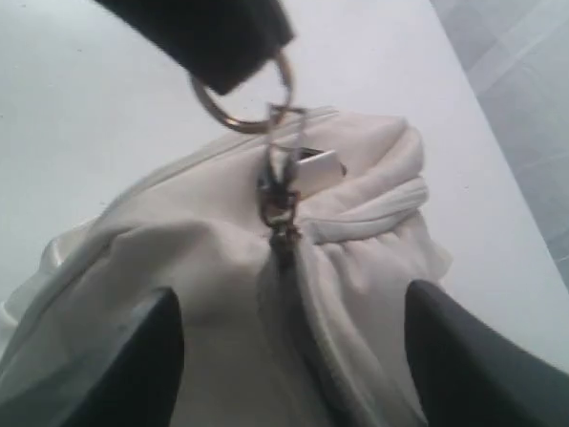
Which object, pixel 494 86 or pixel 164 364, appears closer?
pixel 164 364

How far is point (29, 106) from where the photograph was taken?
1.235 feet

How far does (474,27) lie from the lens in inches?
34.76

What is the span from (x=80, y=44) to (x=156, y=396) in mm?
415

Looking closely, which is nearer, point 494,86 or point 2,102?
point 2,102

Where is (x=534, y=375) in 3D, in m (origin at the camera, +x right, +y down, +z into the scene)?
(0.039, 0.025, 0.075)

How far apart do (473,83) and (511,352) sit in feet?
2.965

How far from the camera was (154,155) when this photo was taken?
1.373 feet

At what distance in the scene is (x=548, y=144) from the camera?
76.3cm

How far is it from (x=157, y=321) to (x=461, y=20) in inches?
38.27

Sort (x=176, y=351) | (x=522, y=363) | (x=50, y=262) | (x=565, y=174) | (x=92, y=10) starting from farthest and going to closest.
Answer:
(x=565, y=174), (x=92, y=10), (x=50, y=262), (x=176, y=351), (x=522, y=363)

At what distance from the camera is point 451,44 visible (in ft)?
3.055

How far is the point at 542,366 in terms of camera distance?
77 mm

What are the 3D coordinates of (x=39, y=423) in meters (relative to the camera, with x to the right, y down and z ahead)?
(-0.034, 0.029, 0.067)

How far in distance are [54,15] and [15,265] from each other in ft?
0.801

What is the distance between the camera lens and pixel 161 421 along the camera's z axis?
0.345 feet

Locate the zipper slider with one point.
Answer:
[281, 216]

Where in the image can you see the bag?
(172,255)

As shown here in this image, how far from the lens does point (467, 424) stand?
0.087 meters
